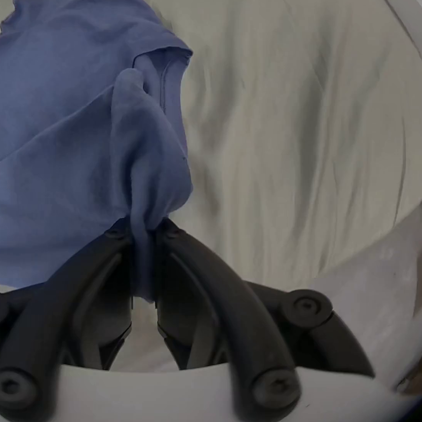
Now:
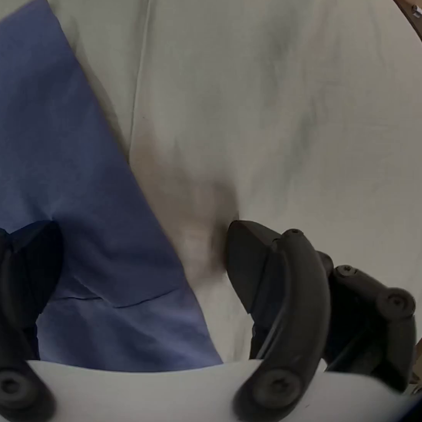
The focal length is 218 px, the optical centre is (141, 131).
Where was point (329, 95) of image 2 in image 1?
out of view
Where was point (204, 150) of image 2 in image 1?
out of view
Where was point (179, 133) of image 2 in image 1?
out of view
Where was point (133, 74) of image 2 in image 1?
out of view
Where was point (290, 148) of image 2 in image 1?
out of view
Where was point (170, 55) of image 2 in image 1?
out of view
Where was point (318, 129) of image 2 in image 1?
out of view
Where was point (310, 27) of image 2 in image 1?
out of view
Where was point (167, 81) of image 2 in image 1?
out of view
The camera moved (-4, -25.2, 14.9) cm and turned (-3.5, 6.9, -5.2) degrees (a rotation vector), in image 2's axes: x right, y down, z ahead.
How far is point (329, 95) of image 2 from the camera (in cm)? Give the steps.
Same point in image 1: out of view, so can't triangulate
Depth by eye ≈ 10.7 cm
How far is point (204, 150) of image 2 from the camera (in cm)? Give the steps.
Same point in image 1: out of view, so can't triangulate
Depth by eye ≈ 10.4 cm
